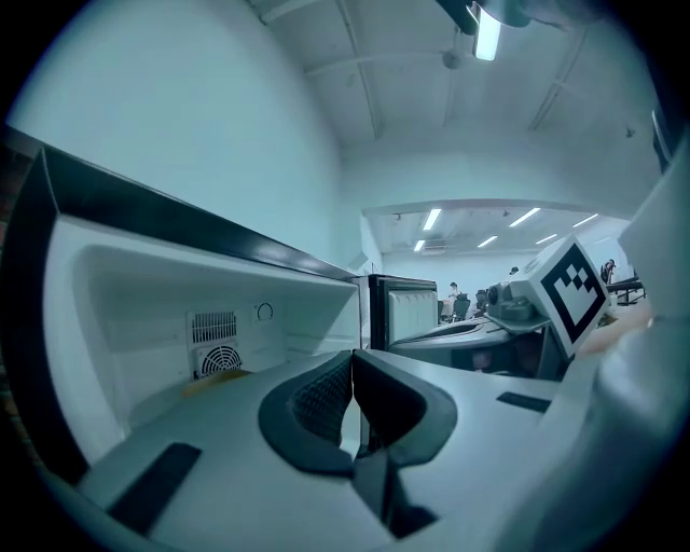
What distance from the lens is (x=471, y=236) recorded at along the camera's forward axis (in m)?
3.98

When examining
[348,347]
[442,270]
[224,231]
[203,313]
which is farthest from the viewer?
[442,270]

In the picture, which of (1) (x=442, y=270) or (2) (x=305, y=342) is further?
(1) (x=442, y=270)

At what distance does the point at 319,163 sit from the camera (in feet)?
3.94

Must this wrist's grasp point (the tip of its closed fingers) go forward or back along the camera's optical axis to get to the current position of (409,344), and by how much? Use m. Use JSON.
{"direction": "forward", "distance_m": 0.024}

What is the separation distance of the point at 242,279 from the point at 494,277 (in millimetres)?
5727

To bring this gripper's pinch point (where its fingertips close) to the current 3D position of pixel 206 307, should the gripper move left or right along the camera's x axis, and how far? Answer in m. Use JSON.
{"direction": "left", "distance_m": 0.250}

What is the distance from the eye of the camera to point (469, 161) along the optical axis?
1.43 metres

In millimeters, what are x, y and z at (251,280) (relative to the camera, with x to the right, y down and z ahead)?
(-72, 5, 112)

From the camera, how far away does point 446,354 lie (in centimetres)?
10.9

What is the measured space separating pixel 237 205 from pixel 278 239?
26.1cm

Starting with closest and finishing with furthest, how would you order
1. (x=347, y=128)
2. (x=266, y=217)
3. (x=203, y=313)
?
(x=203, y=313), (x=266, y=217), (x=347, y=128)

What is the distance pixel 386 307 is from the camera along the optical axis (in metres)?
0.35

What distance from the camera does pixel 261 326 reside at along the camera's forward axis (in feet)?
1.11

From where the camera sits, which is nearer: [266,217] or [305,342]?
[305,342]

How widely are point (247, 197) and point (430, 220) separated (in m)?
3.96

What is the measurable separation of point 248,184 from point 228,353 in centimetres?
60.1

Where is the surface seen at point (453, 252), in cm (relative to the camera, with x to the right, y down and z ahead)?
(307.9, -61.4, 422.1)

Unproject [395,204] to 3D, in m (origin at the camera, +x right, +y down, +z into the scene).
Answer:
(0.533, -0.776, 1.690)

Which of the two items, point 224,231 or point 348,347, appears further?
point 348,347

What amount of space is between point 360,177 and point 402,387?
2.13 metres

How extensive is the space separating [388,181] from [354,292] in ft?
5.95

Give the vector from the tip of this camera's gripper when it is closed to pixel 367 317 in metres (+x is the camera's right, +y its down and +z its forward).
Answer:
(0.038, 0.047, 0.255)

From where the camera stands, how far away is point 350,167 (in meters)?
1.84

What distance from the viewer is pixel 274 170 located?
682mm

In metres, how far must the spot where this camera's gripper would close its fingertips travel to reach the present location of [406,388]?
0.05

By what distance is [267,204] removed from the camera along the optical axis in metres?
0.65
